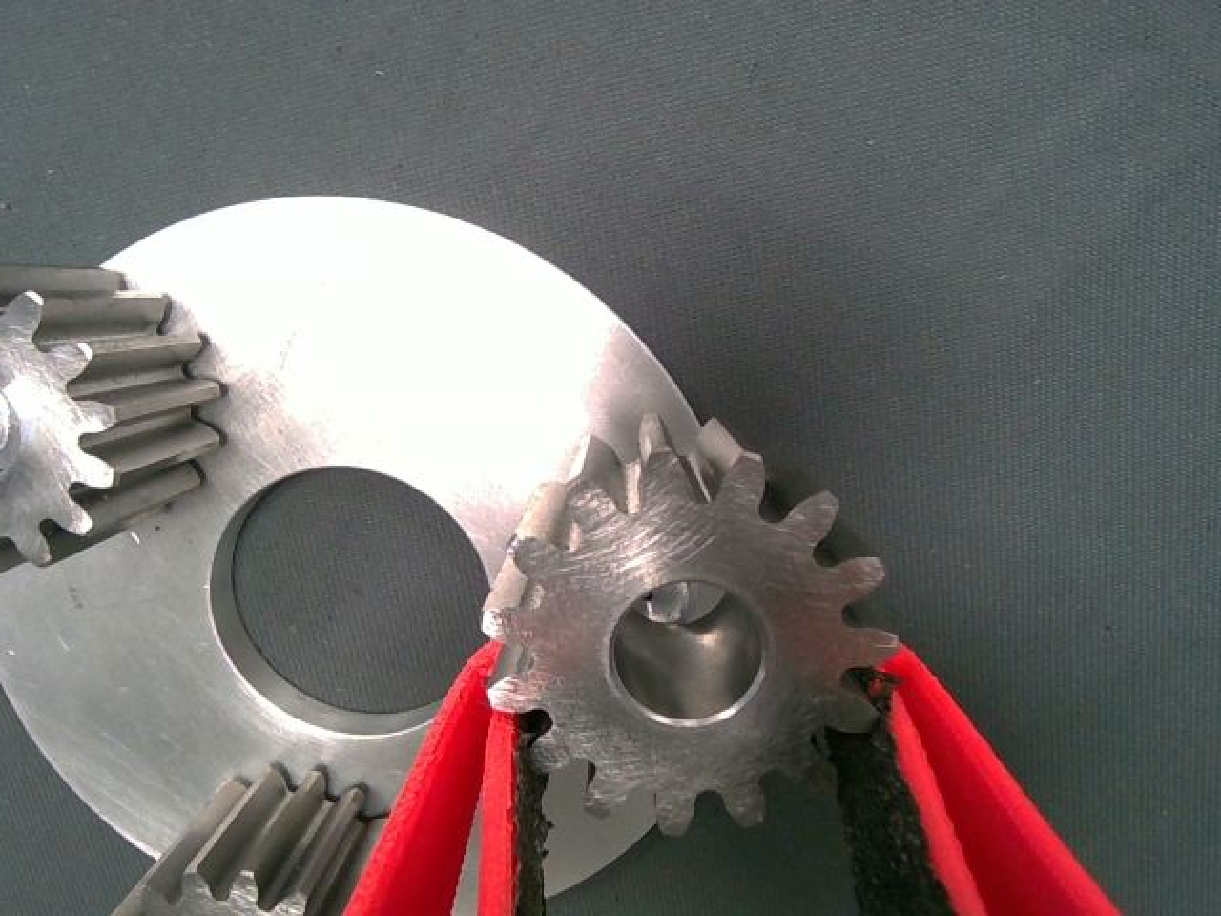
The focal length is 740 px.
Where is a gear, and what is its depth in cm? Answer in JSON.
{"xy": [710, 701], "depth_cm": 7.6}
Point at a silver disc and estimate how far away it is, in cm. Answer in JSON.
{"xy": [392, 338], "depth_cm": 11.6}
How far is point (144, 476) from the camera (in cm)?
10.7
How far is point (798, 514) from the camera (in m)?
0.071
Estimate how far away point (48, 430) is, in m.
0.093
